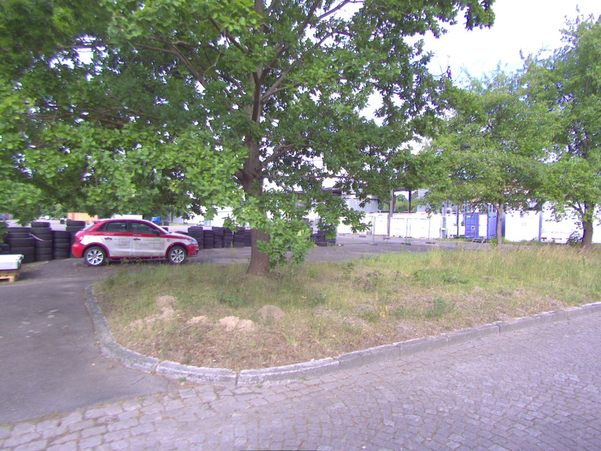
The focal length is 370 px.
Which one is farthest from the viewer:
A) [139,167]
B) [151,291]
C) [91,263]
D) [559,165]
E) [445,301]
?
[559,165]

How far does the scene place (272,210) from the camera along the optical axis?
565 cm

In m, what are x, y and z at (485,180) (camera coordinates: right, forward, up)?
(6.84, 14.07, 1.61)

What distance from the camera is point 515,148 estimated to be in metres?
14.9

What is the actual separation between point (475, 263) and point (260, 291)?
6927 millimetres

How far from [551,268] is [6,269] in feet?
44.9

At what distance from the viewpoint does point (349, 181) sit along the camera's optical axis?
370 inches

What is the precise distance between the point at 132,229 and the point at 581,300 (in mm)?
11860

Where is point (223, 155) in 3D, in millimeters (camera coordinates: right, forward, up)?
(-946, 4496, 819)

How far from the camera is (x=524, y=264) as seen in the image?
34.5ft

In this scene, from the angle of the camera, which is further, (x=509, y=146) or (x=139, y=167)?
(x=509, y=146)

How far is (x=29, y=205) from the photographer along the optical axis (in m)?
3.47

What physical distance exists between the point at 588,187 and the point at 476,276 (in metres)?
9.00

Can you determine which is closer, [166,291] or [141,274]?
[166,291]

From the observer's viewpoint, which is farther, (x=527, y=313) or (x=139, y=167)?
(x=527, y=313)

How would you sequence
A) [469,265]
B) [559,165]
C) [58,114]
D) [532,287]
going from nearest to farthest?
[58,114], [532,287], [469,265], [559,165]

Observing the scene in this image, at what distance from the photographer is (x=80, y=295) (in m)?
6.94

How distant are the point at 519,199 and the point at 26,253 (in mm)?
20545

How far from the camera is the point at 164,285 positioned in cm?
684

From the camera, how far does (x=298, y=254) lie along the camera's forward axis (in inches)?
180

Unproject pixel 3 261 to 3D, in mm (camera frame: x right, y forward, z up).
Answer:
(-6795, 8139, -798)

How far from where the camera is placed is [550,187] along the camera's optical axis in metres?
14.9

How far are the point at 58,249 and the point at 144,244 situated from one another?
11.2 feet
